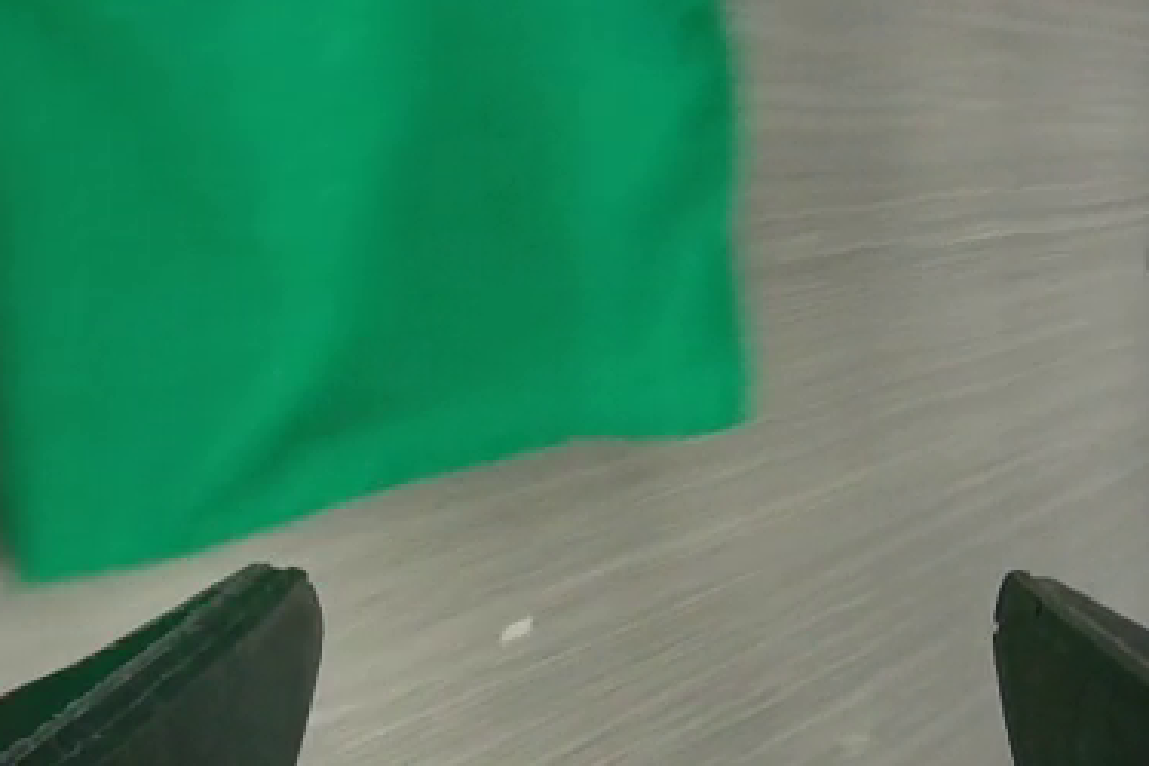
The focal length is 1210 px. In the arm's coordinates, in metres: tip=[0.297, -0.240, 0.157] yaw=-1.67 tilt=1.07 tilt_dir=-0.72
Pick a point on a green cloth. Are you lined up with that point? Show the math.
Green cloth: pixel (332, 19)
Going straight down, the gripper lands at: (166, 498)
Gap right in the image ≈ 0.031 m
Gap up in the image ≈ 0.098 m
Image right, in the arm's axes = (cos(yaw), sin(yaw)) = (cos(-1.67), sin(-1.67)) = (-0.099, -0.995)
Image up, in the arm's axes = (-sin(yaw), cos(yaw)) = (0.995, -0.099)
Move = gap right · image right + gap up · image up = 0.031 · (-0.099, -0.995) + 0.098 · (0.995, -0.099) = (0.094, -0.041) m
Goal = tip + move = (0.297, -0.240) + (0.094, -0.041) = (0.391, -0.281) m
Length of the move = √(0.094² + (-0.041)²) = 0.103 m
Lined up (within 0.02 m)? 0.103 ≥ 0.02, so no
